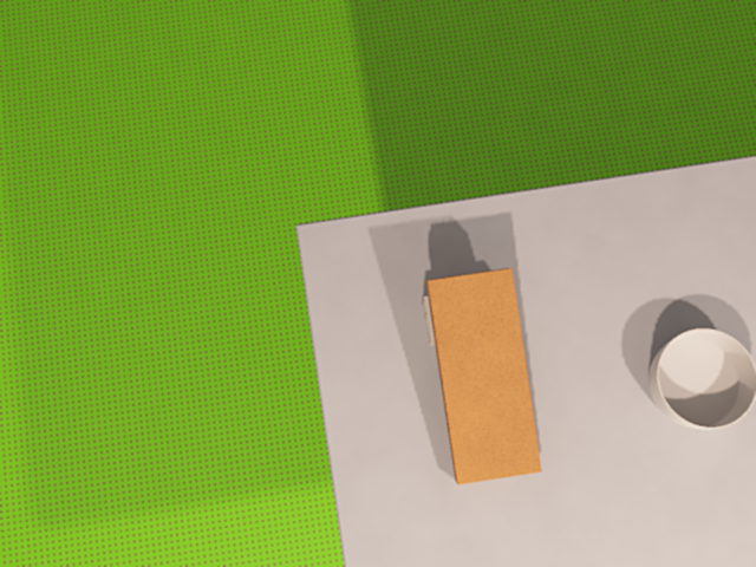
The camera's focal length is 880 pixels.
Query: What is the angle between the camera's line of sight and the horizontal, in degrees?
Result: approximately 78 degrees
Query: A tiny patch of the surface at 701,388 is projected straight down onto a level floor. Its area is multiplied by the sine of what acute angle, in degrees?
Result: approximately 90 degrees
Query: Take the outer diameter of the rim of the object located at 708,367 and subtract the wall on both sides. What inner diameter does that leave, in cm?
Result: approximately 8.9 cm
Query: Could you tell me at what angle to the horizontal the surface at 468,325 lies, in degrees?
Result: approximately 13 degrees
